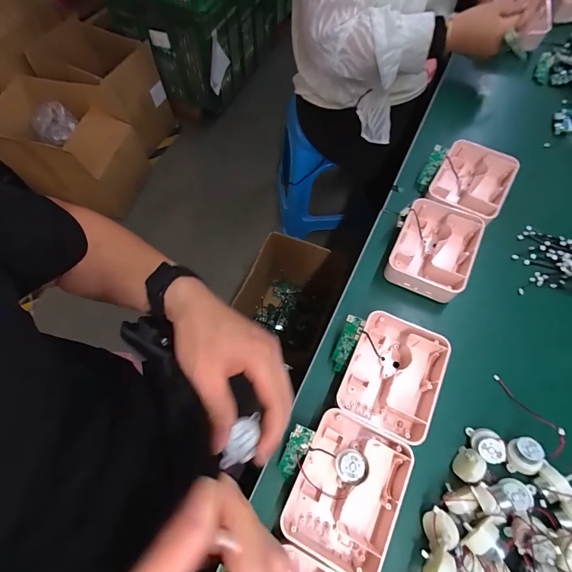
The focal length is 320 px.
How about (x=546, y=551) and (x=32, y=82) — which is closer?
(x=546, y=551)

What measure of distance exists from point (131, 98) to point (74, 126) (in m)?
0.237

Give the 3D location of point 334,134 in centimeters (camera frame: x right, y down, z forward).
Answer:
(13.8, -43.0, 91.8)

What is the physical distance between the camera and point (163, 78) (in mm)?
1432

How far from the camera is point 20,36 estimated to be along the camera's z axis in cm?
108.9

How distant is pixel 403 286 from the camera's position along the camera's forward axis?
0.446 metres

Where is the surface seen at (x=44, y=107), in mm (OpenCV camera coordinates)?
(-841, -621, 1126)

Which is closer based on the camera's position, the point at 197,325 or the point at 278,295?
the point at 197,325

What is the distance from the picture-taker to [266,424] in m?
0.252

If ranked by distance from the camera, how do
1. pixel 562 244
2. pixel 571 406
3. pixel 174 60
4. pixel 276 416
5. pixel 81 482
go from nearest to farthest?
pixel 276 416 → pixel 81 482 → pixel 571 406 → pixel 562 244 → pixel 174 60

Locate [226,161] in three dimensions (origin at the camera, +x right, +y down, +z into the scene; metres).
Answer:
(-0.260, -0.546, 1.415)

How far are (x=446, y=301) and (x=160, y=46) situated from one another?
4.849 feet

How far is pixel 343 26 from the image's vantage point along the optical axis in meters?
0.575

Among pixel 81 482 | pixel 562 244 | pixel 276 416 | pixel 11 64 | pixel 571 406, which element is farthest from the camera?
pixel 11 64

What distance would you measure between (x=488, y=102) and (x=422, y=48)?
16.3cm

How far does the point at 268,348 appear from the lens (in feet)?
0.866

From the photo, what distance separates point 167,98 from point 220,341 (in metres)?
1.571

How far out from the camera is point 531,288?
0.445 metres

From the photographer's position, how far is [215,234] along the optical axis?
154.0 cm

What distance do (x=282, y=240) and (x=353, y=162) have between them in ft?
1.284

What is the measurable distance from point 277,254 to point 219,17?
92.0cm

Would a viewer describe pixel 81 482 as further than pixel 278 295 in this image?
No

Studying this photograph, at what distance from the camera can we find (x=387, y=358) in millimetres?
407
